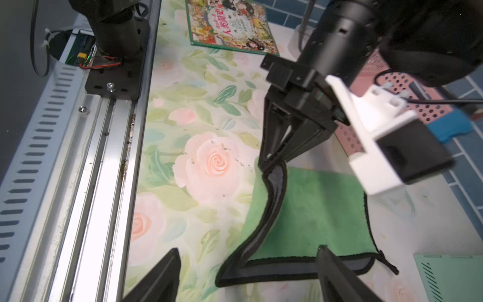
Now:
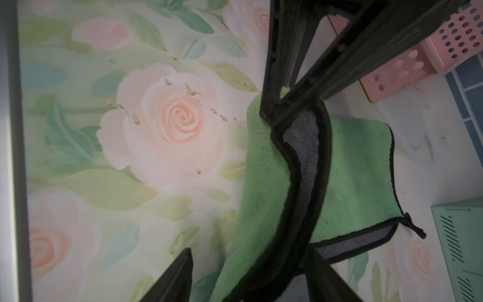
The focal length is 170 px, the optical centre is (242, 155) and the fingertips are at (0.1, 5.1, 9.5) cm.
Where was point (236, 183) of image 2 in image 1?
[245, 206]
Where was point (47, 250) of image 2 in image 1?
[140, 225]
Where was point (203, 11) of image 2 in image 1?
[236, 103]
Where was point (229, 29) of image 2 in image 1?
[250, 113]
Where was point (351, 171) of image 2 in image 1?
[331, 210]
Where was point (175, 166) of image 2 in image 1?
[210, 190]
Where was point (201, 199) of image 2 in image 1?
[223, 212]
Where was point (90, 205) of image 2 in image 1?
[163, 205]
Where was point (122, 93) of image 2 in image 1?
[188, 146]
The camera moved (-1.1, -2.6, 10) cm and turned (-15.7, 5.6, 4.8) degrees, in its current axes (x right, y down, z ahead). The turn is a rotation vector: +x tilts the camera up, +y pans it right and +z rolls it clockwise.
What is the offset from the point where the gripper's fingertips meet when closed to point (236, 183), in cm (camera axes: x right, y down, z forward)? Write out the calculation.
In image 1: (245, 206)
Lens distortion: small, but non-square pixels can throw off triangulation
Estimated depth: about 16.9 cm
Right of the camera: about -0.7 cm
Down from the camera: about 2.6 cm
From the fingertips = (right, down, depth) - fingertips = (-0.7, 2.6, 16.9) - (0.1, 5.1, 9.5) = (-0.8, -2.5, 7.4) cm
Between the fingers? no
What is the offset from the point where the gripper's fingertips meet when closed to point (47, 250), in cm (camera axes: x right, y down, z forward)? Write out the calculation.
In image 1: (140, 225)
Lens distortion: small
Corrected for the turn = (140, 225) rotated by (15.7, -5.6, -4.8) degrees = (130, 186)
Parallax in x = 130 - 47 = 83 px
Pixels from centre = 130 - 242 = -112 px
Depth = (focal length * move right - pixels from centre * move ahead) / parallax = (170 * (-1.1) - (-112) * 10) / 83 = (-187 - (-1120)) / 83 = 933 / 83 = 11.2 cm
Right of the camera: about -13.0 cm
Down from the camera: about 5.9 cm
From the fingertips = (right, down, depth) - fingertips = (-13.0, 5.9, 11.2) - (0.1, 5.1, 9.5) = (-13.1, 0.8, 1.7) cm
Between the fingers? no
